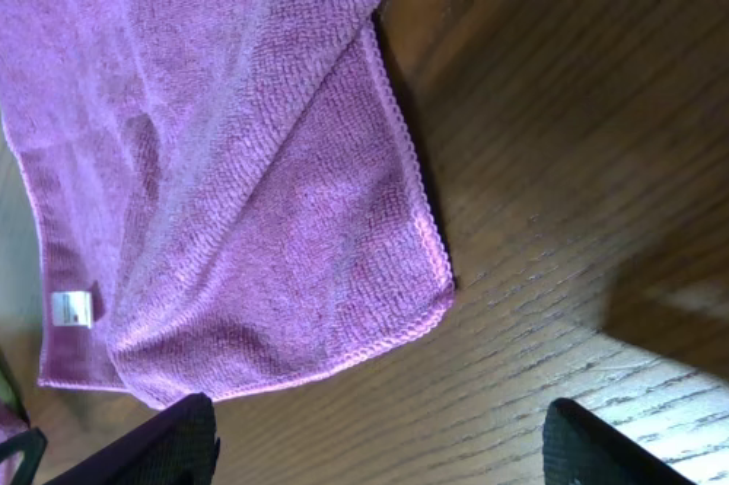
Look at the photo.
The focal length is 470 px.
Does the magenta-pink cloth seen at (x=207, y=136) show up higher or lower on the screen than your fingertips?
Higher
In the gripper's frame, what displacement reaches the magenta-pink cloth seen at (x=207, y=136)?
5.5cm to the left, 4.4cm up, 8.3cm forward
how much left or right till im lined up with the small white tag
17.7cm to the left
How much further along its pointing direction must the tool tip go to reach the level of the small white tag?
Approximately 16.2cm
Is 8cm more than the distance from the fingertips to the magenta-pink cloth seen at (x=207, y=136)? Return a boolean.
False
